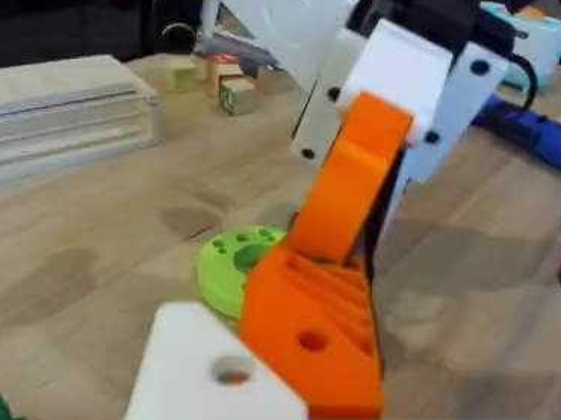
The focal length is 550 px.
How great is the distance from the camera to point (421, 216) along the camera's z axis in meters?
0.498

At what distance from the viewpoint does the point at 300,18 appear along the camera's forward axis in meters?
0.268

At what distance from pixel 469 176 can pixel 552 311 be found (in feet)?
0.639

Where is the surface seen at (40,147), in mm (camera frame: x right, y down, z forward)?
(-214, -55, 505)

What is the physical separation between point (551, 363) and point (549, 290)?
0.080 meters

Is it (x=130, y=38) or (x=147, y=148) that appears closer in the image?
(x=147, y=148)

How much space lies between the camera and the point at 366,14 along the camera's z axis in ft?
0.741

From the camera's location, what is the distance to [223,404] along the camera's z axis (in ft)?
0.320

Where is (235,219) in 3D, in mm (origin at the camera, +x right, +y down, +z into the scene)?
(-38, 8, 467)

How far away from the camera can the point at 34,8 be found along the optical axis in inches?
130.70

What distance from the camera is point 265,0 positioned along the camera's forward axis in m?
0.273

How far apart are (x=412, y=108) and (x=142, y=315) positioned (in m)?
0.265

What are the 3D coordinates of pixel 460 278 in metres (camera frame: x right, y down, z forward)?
(0.145, 0.055, 0.434)

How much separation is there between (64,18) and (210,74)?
116.25 inches

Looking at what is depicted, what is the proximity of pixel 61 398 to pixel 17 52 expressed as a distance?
9.445 ft

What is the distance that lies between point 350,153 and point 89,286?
29.1 centimetres

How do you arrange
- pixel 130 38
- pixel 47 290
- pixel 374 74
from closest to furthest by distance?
pixel 374 74 < pixel 47 290 < pixel 130 38

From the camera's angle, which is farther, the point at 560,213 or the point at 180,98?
the point at 180,98

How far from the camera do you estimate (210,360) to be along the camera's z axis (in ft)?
0.356

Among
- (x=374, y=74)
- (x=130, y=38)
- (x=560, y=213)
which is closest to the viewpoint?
(x=374, y=74)

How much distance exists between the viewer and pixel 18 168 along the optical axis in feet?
1.589

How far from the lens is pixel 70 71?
0.546 m

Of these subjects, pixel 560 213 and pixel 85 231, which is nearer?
pixel 85 231
